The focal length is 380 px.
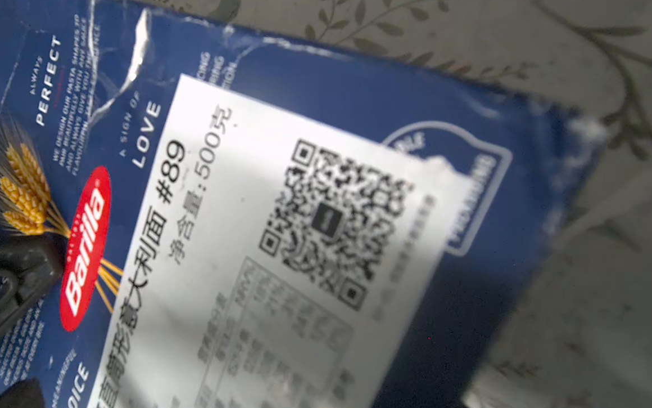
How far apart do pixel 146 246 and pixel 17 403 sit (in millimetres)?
42

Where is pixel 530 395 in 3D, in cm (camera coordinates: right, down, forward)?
(5.5, 5.1, 13.0)

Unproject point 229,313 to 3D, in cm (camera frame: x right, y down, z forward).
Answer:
(-2.2, 2.3, 8.3)

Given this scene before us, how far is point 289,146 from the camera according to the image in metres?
0.075

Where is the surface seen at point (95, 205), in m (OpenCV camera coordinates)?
(-0.068, 0.000, 0.099)

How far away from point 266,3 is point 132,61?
0.268ft

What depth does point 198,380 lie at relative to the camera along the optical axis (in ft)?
0.284

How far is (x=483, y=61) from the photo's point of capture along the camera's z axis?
0.430 feet

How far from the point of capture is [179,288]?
0.288ft

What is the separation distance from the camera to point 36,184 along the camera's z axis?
0.109 meters

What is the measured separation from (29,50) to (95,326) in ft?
0.298

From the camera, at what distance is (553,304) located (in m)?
0.128

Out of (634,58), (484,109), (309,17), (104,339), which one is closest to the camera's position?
(484,109)

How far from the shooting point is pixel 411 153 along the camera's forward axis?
0.068 meters

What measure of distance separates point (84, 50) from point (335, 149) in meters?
0.085

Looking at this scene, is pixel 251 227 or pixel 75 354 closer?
pixel 251 227

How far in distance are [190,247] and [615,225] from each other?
0.112m

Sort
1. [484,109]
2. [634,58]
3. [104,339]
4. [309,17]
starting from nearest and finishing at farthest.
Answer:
[484,109]
[104,339]
[634,58]
[309,17]

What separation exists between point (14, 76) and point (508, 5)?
0.164 m

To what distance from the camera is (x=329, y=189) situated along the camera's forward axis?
0.239 ft

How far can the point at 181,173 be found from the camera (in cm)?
8.6

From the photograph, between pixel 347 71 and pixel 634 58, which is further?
pixel 634 58

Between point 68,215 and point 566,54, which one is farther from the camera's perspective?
point 566,54
